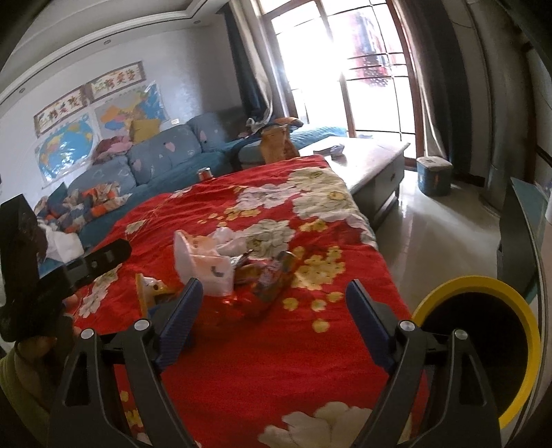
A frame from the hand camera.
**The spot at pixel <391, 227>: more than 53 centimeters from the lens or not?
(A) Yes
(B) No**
A

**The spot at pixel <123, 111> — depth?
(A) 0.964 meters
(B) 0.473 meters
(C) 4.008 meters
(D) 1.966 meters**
D

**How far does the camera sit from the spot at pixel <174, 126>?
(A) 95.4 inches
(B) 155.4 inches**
A

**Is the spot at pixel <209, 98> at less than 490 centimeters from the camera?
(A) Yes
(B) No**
A

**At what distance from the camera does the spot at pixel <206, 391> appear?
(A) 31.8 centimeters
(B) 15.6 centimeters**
B

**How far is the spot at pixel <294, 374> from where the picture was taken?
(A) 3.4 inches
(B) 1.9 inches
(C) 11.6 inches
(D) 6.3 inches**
D

